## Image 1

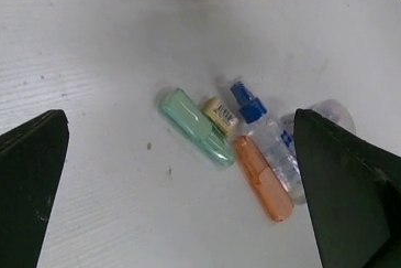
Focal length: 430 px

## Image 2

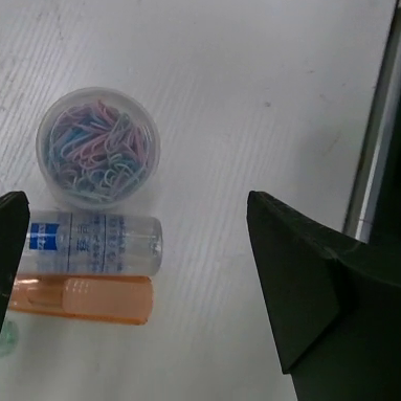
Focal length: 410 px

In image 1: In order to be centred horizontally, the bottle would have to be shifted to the left.
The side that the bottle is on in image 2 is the left.
